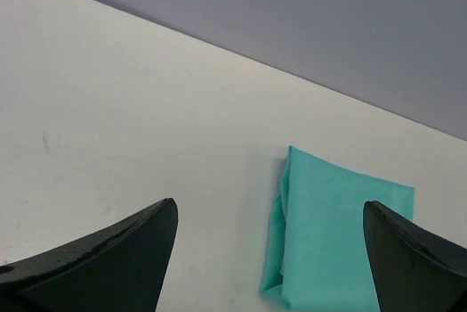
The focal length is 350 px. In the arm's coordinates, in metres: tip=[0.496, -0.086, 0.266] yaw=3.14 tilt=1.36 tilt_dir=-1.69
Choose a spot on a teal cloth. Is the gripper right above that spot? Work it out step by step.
Teal cloth: pixel (317, 274)
Spot straight below the gripper: (160, 276)
Gap right in the image ≈ 0.147 m
Gap up in the image ≈ 0.007 m
Image right, in the arm's axes = (cos(yaw), sin(yaw)) = (cos(3.14), sin(3.14)) = (-1.000, 0.002)
Image up, in the arm's axes = (-sin(yaw), cos(yaw)) = (-0.002, -1.000)
Move = gap right * image right + gap up * image up = 0.147 * (-1.000, 0.002) + 0.007 * (-0.002, -1.000) = (-0.147, -0.007) m
Target = tip + move = (0.496, -0.086) + (-0.147, -0.007) = (0.349, -0.093) m
Length of the move = sqrt((-0.147)^2 + (-0.007)^2) = 0.147 m
Lined up (within 0.02 m)? 0.147 >= 0.02, so no
